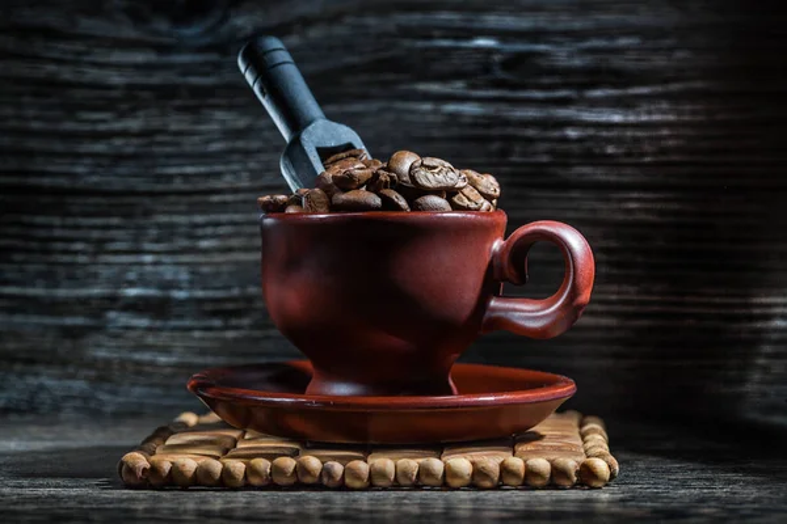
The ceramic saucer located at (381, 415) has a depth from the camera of 41.9 cm.
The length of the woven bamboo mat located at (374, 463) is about 12.5 cm.
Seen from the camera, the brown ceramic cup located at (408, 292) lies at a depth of 44.1 cm.
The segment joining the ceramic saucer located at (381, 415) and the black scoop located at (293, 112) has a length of 11.4 cm.
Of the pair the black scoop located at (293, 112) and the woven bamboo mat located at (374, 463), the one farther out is the black scoop.
